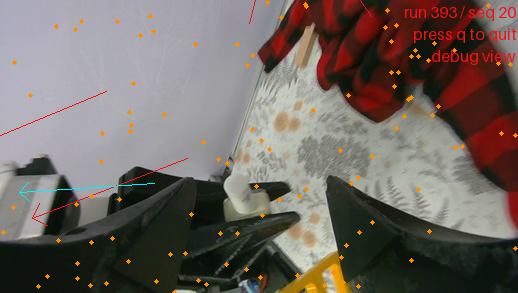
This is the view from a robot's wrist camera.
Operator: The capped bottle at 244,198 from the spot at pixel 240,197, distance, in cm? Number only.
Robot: 0.5
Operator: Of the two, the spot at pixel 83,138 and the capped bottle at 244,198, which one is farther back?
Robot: spot at pixel 83,138
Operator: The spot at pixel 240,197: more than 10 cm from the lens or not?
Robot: Yes.
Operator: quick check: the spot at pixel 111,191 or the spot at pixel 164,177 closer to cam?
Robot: spot at pixel 164,177
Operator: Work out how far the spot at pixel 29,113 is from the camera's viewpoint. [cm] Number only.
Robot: 50.9
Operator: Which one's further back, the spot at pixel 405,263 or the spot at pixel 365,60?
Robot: spot at pixel 365,60
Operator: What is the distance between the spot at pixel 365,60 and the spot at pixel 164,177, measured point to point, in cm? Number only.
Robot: 27.4
